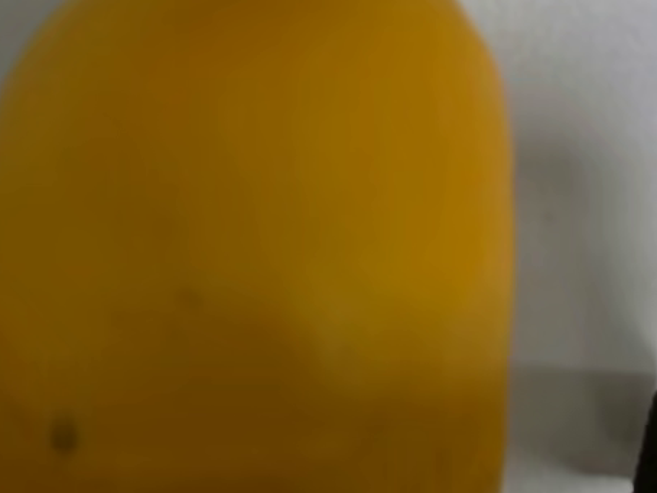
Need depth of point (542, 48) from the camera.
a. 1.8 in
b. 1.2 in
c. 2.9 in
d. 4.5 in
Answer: d
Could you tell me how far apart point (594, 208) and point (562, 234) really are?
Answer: 0.2 in.
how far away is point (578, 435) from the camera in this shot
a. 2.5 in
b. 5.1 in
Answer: b
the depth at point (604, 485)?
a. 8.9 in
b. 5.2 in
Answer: b
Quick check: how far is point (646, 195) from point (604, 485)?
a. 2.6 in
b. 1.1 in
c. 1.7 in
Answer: c
